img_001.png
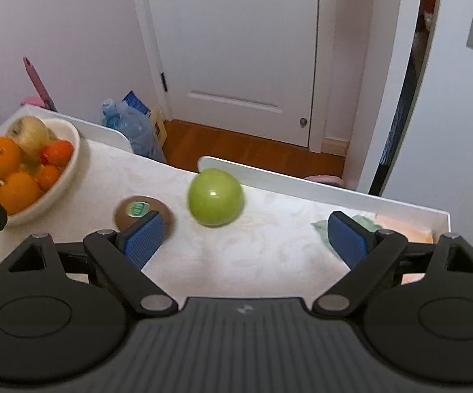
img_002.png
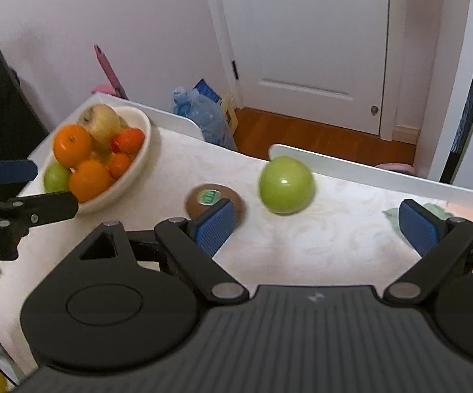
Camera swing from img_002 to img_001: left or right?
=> Right.
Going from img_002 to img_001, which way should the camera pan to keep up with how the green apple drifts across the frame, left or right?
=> Left.
